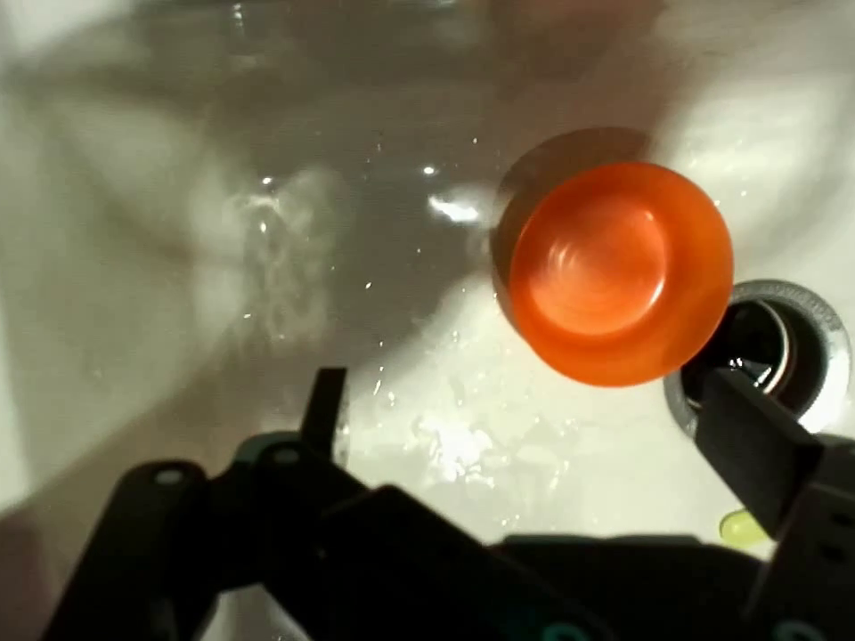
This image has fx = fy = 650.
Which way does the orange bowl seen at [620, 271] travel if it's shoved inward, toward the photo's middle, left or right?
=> left
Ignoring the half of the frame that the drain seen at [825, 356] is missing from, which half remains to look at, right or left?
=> right
